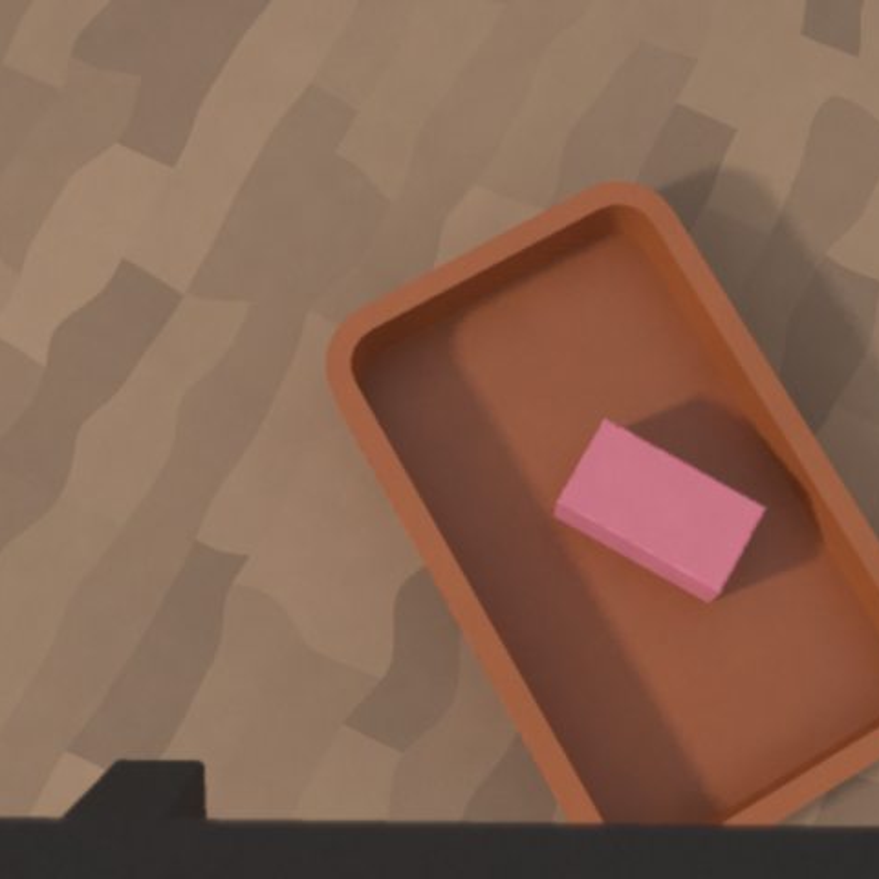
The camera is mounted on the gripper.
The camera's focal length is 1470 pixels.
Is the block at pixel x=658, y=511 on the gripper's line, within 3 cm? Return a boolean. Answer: true
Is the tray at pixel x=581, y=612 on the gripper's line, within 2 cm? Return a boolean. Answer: false
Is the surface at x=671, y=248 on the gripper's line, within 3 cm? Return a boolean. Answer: false
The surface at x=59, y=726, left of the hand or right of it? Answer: For the surface at x=59, y=726, it's left.
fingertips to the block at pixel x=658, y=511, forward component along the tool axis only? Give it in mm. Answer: The block at pixel x=658, y=511: 195 mm.
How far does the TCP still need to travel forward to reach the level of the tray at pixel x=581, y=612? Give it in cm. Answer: 20.6 cm from the fingertips.
